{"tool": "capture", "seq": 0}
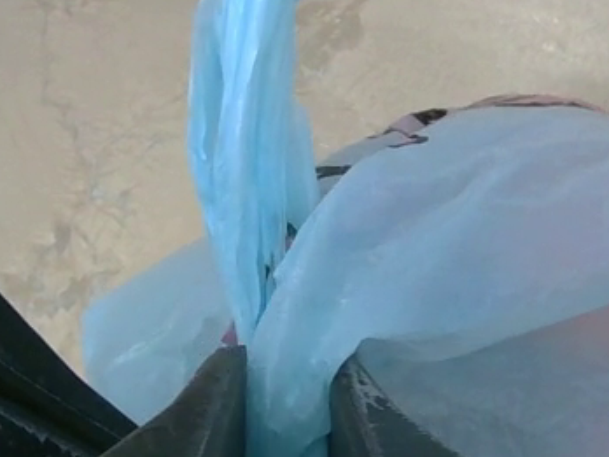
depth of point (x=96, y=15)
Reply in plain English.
0.462 m, roughly.
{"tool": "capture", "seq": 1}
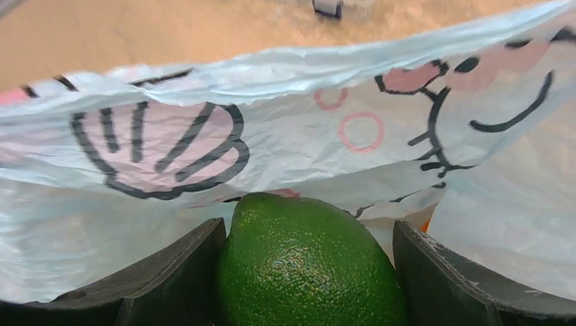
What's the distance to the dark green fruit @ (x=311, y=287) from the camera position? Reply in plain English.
Somewhere near 0.099 m.
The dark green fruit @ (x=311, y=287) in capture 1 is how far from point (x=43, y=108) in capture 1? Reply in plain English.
My estimate is 0.091 m.
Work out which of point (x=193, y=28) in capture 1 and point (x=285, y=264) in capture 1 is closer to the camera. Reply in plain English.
The nearer one is point (x=285, y=264) in capture 1.
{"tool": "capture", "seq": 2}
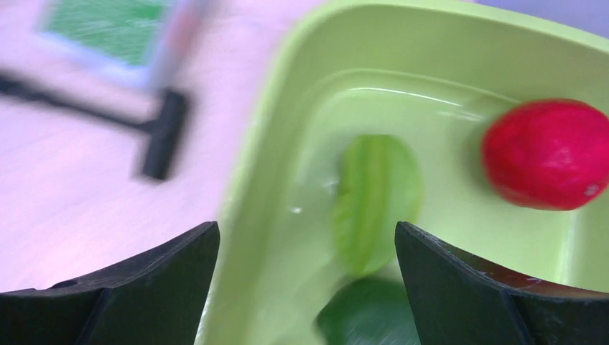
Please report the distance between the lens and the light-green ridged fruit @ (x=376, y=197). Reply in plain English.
Its depth is about 0.201 m.
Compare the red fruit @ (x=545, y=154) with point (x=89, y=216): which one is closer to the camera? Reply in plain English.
Closer: the red fruit @ (x=545, y=154)
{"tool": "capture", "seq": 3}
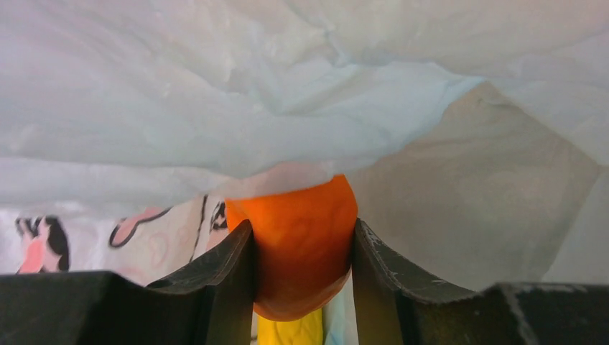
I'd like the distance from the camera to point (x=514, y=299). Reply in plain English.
0.034 m or so.
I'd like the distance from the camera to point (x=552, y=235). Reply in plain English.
Approximately 0.131 m.
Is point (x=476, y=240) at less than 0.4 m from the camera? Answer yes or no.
yes
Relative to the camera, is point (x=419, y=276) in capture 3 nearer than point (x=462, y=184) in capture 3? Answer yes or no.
yes
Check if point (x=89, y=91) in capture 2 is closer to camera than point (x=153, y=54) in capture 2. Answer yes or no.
no
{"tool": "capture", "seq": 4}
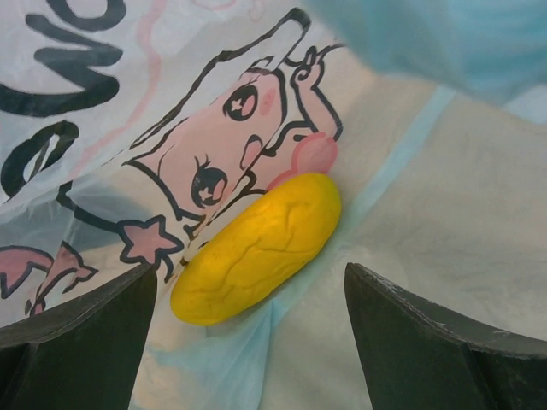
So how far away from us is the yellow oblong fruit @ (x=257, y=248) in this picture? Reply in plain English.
The depth is 0.200 m.
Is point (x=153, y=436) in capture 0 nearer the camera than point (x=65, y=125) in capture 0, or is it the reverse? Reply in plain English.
Point (x=153, y=436) in capture 0.
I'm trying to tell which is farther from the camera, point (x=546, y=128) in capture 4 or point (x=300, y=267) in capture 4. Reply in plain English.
Point (x=300, y=267) in capture 4.
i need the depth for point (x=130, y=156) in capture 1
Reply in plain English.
Point (x=130, y=156) in capture 1 sits about 0.121 m away.
